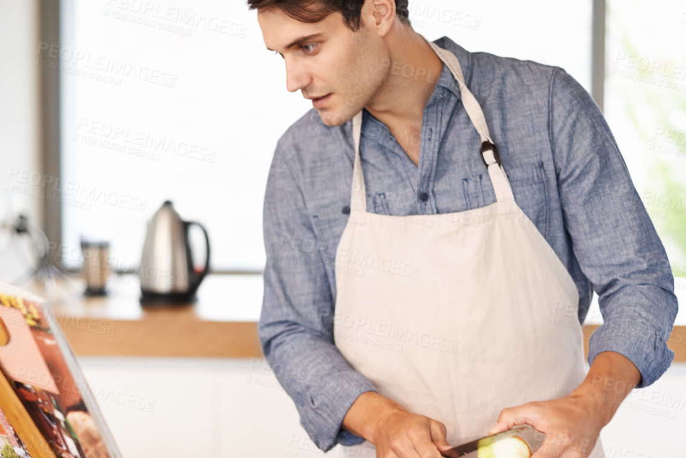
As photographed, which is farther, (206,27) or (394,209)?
(206,27)

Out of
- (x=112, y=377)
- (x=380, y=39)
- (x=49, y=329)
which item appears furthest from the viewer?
(x=112, y=377)

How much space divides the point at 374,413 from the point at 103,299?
4.80 feet

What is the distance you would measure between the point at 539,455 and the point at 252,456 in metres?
1.28

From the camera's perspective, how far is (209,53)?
305 cm

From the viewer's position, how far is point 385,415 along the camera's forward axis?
1411 mm

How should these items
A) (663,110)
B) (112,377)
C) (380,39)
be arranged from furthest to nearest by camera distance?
(663,110)
(112,377)
(380,39)

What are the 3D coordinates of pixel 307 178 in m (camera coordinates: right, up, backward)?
(-0.07, 0.09, -1.72)

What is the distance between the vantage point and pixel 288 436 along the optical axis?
7.80ft

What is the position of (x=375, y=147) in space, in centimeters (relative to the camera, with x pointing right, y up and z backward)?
(6, 15, -169)

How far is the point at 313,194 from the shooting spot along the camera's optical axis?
1713mm

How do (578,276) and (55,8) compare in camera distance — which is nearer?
(578,276)

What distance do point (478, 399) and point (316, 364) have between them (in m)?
0.30

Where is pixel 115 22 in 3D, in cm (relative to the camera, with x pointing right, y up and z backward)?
(-76, 69, -306)

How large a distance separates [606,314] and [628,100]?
5.27ft

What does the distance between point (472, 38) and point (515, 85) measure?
1387mm

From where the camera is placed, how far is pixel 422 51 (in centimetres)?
168

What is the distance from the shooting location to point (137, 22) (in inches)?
120

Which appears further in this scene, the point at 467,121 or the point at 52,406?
the point at 467,121

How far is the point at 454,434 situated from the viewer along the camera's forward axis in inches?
62.9

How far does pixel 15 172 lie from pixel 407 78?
1.59 meters

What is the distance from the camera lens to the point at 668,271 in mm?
1540

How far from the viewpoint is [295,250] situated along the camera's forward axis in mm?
1711
